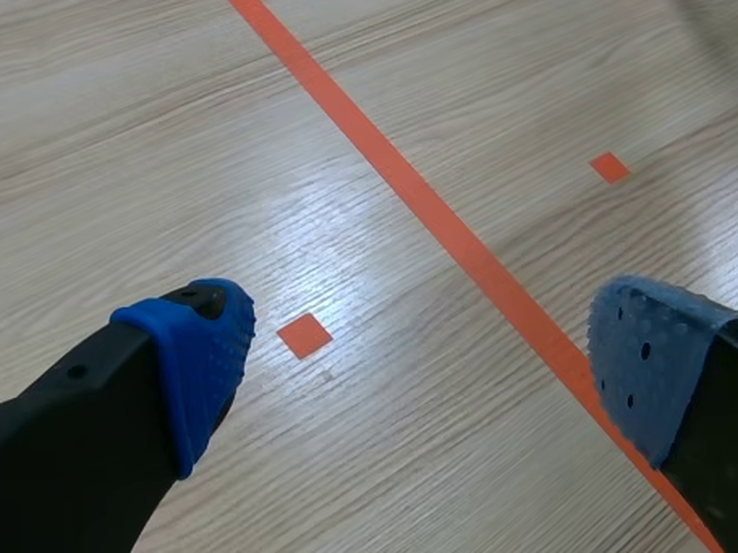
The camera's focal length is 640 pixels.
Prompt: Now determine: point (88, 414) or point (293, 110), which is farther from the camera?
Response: Point (293, 110).

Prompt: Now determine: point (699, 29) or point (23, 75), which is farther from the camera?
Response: Point (699, 29).

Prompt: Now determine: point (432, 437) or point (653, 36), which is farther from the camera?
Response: Point (653, 36).

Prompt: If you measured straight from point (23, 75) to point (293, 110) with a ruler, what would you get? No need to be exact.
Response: Approx. 0.17 meters.

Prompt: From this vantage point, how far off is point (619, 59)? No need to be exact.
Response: Approx. 0.43 meters.

